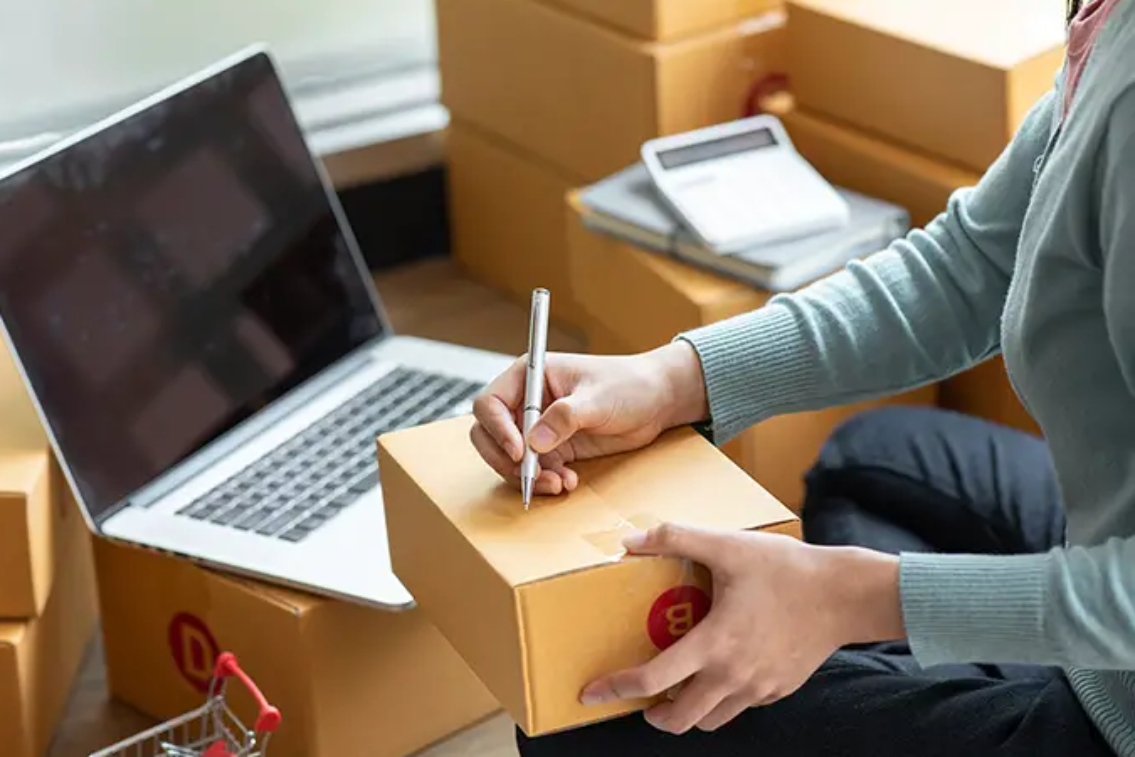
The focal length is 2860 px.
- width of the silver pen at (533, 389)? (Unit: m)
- 0.01 meters
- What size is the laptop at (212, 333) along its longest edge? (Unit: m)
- 0.37 meters
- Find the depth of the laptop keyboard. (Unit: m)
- 1.91 meters
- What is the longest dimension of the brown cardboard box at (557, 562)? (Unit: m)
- 0.20 meters
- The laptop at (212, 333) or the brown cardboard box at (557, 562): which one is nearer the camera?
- the brown cardboard box
